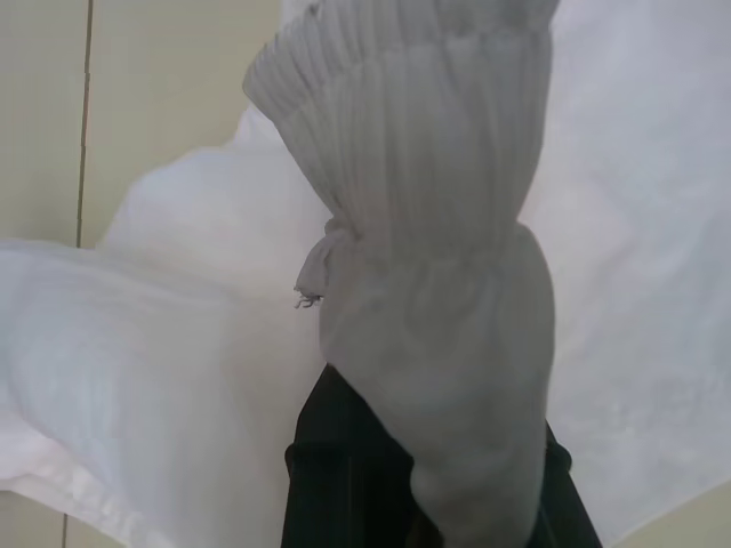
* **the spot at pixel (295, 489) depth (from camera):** 0.056 meters
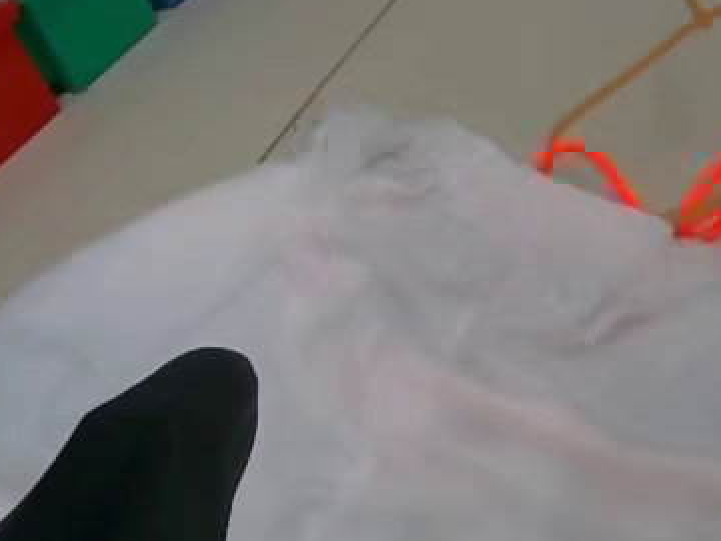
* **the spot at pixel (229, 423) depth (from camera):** 0.093 meters
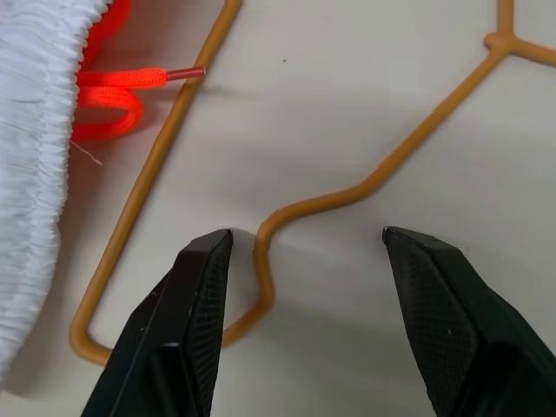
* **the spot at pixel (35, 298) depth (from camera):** 0.092 meters
